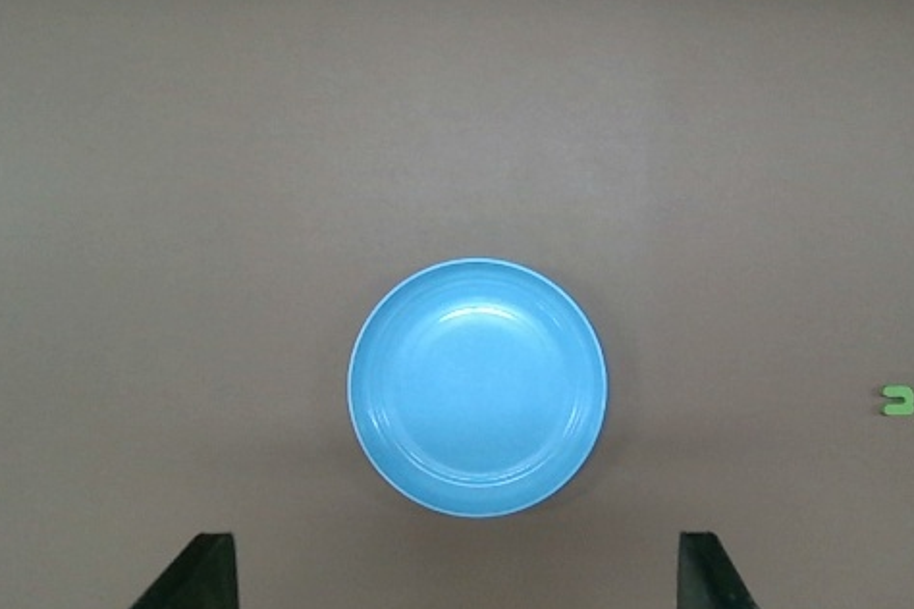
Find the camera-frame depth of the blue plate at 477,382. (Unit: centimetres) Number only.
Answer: 58.7
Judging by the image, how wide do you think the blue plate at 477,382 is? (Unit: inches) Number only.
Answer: 7.8
